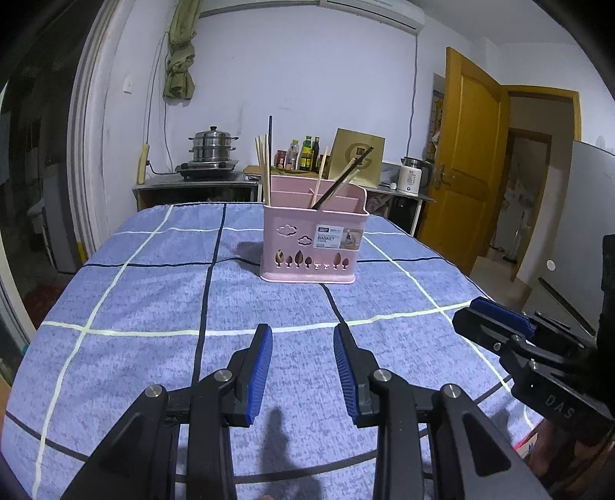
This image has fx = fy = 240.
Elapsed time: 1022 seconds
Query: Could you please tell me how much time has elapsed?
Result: 1022 seconds
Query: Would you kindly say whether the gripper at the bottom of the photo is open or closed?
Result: The gripper is open.
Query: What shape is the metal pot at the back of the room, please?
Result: Round, like a cylinder
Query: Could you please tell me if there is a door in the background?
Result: Yes, there is.
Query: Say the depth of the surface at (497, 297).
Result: 5.9 ft
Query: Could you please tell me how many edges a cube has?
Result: Twelve edges
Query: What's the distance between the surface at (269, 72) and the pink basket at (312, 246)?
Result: 5.4 ft
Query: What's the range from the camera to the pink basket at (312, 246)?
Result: 1.1 ft
